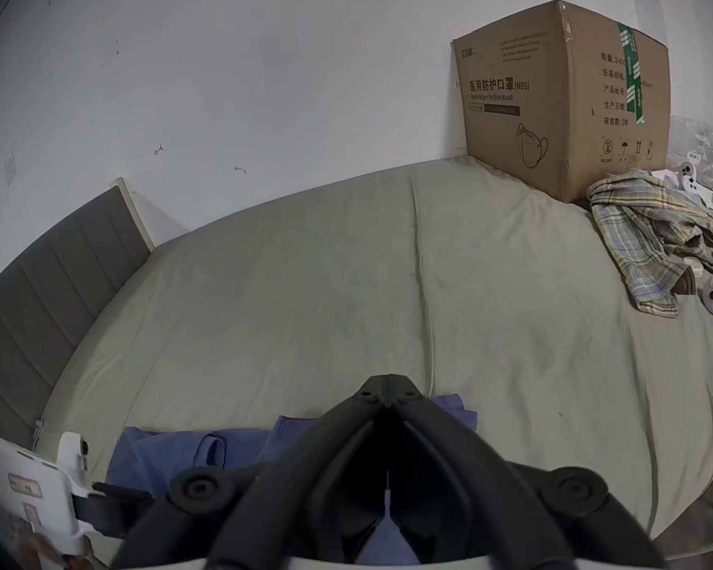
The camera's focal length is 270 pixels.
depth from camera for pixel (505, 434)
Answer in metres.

0.201 metres

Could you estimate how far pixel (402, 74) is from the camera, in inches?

31.1 inches

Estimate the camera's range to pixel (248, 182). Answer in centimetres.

98.7 centimetres

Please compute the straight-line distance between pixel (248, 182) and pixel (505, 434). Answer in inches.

43.9 inches

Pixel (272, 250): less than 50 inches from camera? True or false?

true

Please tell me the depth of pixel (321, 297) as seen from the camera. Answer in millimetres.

438 millimetres

